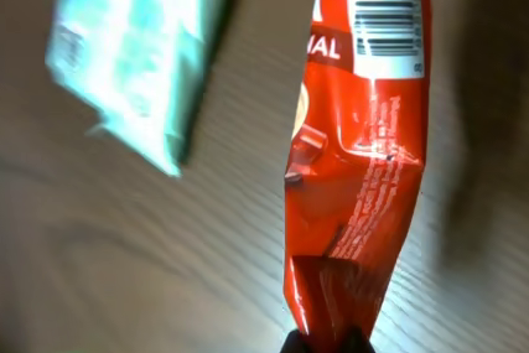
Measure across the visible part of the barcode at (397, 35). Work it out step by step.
True span ~ 1.2 cm
Edge pixels: (353, 35), (421, 35)
Apparent span = 421 - 353 = 68 px
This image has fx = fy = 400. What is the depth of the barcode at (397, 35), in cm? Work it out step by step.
Distance = focal length * true span / apparent span = 400 * 1.2 / 68 = 7.1 cm
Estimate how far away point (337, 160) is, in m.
0.079
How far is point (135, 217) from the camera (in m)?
0.209
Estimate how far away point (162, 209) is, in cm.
20.0
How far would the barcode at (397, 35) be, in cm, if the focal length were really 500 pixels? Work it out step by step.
Distance = focal length * true span / apparent span = 500 * 1.2 / 68 = 8.8 cm
